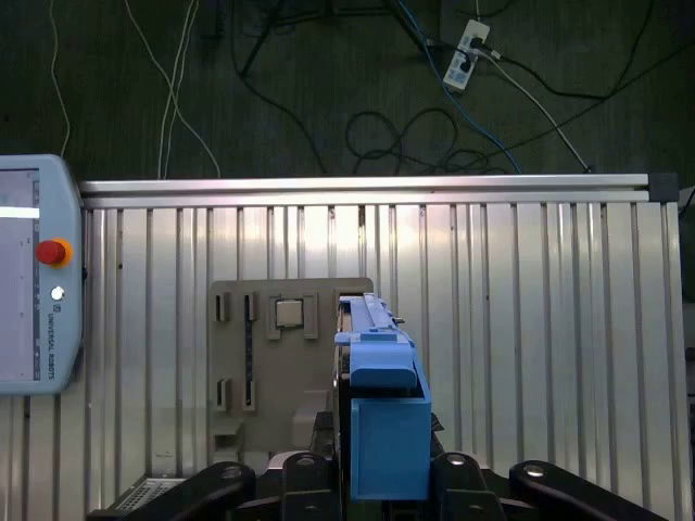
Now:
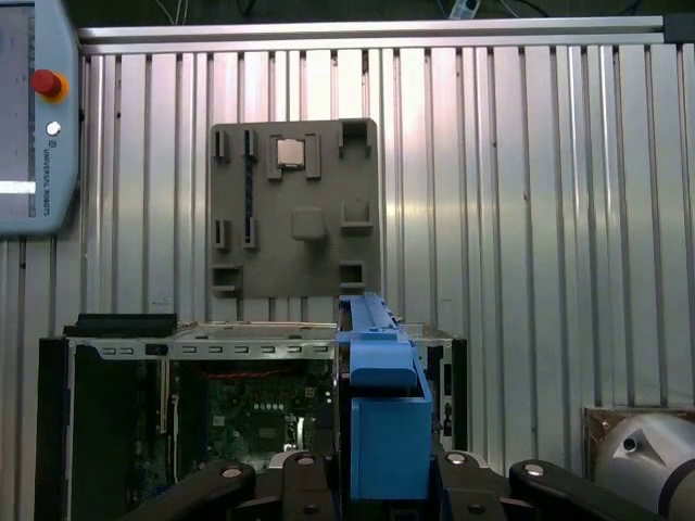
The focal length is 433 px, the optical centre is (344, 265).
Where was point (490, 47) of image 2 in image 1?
[483, 203]
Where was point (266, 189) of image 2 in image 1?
[266, 349]
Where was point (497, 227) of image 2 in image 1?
[490, 382]
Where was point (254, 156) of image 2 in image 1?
[254, 317]
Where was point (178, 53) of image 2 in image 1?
[178, 208]
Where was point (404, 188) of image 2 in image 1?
hidden
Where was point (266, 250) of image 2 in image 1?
[266, 412]
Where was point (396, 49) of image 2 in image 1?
[392, 205]
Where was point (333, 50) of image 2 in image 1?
[331, 206]
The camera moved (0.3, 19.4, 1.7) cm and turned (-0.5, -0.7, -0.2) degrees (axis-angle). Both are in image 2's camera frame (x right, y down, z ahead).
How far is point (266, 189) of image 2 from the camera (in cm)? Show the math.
Match in image 1: (266, 349)
Lens distortion: small
Corrected for the turn = (266, 349) rotated by (0.5, 0.7, 0.2) degrees = (271, 345)
Disparity in y = 345 − 189 = 156 px
Pixels from centre = 345 − 265 = 80 px
Depth = (focal length × move down − pixels from centre × move ahead) ÷ disparity = (433 × 19.4 − 80 × 1.7) ÷ 156 = (8400.2 − 136) ÷ 156 = 8264.2 ÷ 156 = 53.0 cm
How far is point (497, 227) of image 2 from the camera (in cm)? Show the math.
Match in image 1: (490, 382)
Lens distortion: small
Corrected for the turn = (490, 382) rotated by (0.5, 0.7, 0.2) degrees = (495, 379)
Disparity in y = 379 − 227 = 152 px
Pixels from centre = 379 − 265 = 114 px
Depth = (focal length × move down − pixels from centre × move ahead) ÷ disparity = (433 × 19.4 − 114 × 1.7) ÷ 152 = (8400.2 − 193.8) ÷ 152 = 8206.4 ÷ 152 = 54.0 cm
